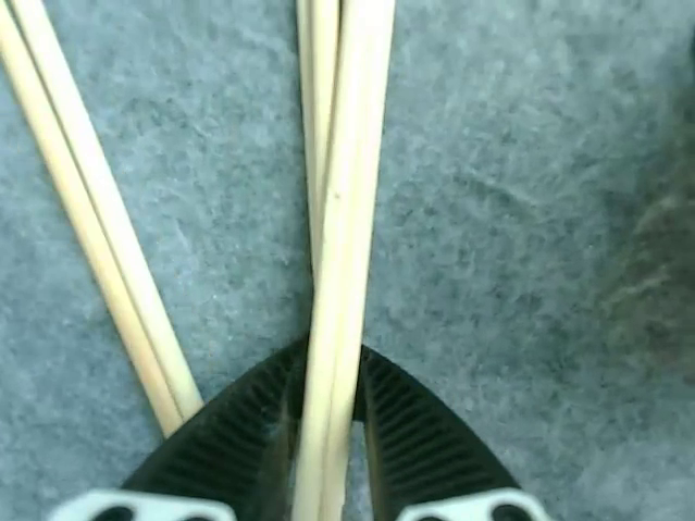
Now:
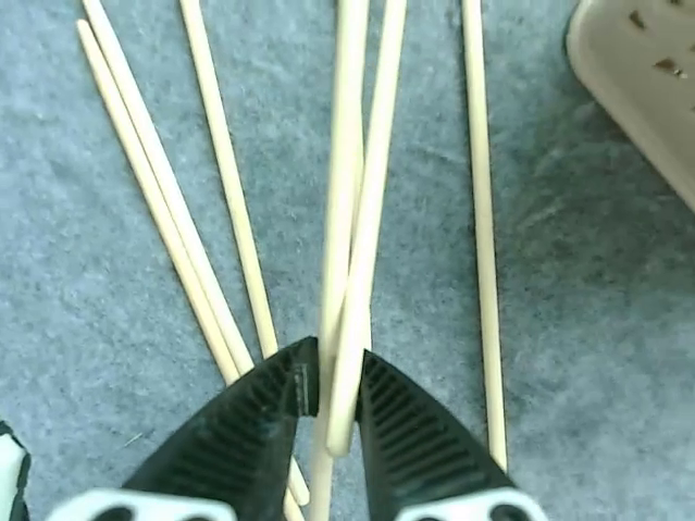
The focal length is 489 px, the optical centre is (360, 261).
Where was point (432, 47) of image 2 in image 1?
[506, 33]
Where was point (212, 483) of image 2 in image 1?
on the gripper
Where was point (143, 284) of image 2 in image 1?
[57, 342]
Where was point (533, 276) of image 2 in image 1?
[614, 371]
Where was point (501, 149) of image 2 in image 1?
[591, 190]
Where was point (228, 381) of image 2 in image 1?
hidden
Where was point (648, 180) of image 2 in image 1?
out of view
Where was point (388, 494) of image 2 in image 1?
on the gripper
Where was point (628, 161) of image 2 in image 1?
out of view
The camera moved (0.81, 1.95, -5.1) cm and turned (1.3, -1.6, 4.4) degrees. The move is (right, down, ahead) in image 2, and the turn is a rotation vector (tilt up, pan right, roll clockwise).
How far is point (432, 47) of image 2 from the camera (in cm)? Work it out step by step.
Match in image 1: (506, 33)
Lens distortion: small
Corrected for the turn = (506, 33) rotated by (-1.3, 1.6, -4.4) degrees = (502, 34)
Disparity in x = 502 − 432 = 70 px
Pixels from centre = 502 − 360 = 142 px
Depth = (focal length × move right − pixels from centre × move ahead) / disparity = (489 × 0.81 − 142 × (-5.1)) / 70 = (396.09 − (-724.2)) / 70 = 1120.29 / 70 = 16.0 cm
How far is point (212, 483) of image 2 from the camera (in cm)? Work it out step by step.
Match in image 1: it moves with the camera, so can't triangulate
Estimated depth ≈ 8.0 cm
